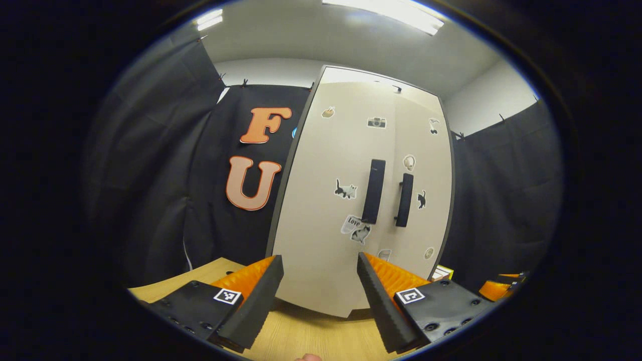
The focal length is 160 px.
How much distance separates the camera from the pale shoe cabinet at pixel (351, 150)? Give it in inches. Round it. 15 in
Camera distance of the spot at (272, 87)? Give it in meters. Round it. 0.94 m
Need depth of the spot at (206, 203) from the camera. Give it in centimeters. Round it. 77 cm
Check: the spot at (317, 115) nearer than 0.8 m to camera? yep
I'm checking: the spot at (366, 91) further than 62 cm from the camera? nope
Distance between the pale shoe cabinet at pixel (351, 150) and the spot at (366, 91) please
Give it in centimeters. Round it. 27 cm
